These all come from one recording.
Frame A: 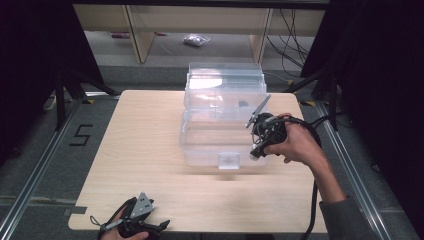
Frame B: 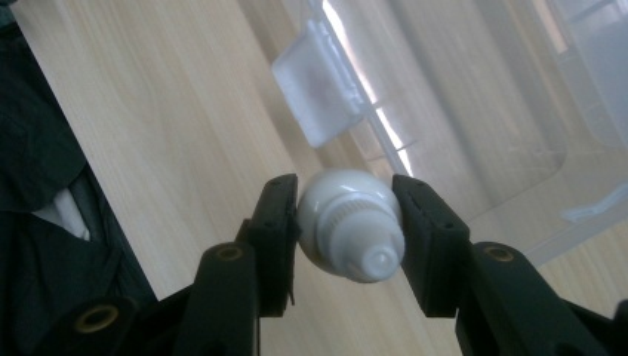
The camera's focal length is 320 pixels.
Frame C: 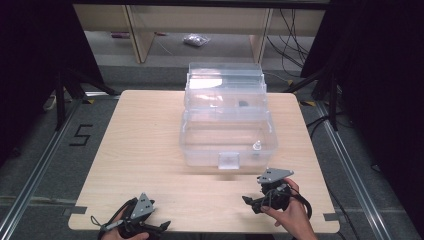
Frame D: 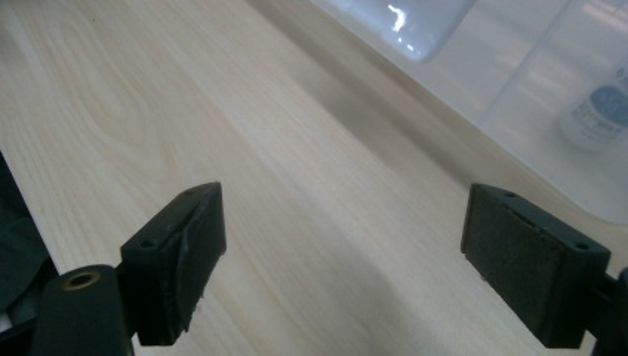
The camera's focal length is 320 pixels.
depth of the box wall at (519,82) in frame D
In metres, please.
Around 0.200m.
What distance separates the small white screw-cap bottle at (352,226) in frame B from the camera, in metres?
Around 0.076m.
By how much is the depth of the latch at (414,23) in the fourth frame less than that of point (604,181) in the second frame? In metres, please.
0.165m.
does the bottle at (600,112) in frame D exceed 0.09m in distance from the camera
Yes.
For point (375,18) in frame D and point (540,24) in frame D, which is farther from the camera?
Point (540,24) in frame D.
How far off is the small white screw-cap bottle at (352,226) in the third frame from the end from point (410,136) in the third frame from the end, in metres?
Around 0.235m.
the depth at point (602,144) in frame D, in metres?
Around 0.170m.
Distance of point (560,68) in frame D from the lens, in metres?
Around 0.205m.
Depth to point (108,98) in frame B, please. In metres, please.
Around 0.278m.
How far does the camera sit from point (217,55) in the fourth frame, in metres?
Around 0.210m.
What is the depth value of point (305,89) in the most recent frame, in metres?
Around 0.197m.
